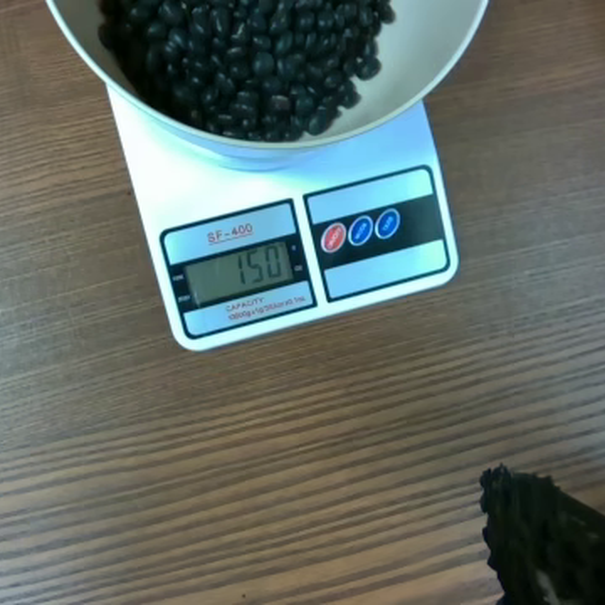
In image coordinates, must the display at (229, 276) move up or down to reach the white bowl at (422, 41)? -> Up.
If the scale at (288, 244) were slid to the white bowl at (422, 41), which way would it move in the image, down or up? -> Up.
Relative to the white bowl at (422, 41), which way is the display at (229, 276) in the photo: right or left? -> Left.
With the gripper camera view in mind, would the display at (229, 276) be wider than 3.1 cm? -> Nope.
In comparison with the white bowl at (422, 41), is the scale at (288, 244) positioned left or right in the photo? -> Left.
